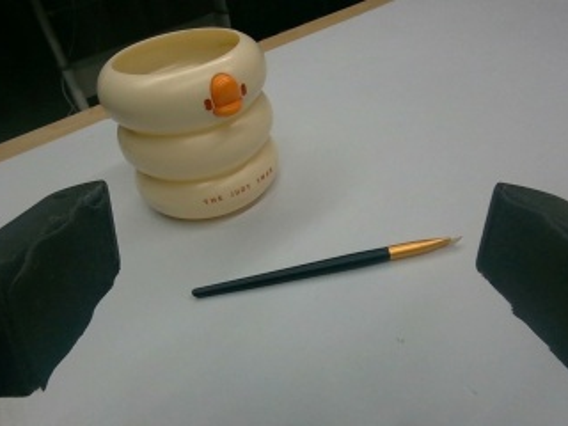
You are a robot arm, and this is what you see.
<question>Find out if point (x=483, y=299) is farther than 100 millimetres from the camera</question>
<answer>yep</answer>
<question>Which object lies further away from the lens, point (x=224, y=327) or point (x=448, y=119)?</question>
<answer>point (x=448, y=119)</answer>
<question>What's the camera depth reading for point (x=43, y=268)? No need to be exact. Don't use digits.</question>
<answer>sixty-four millimetres</answer>
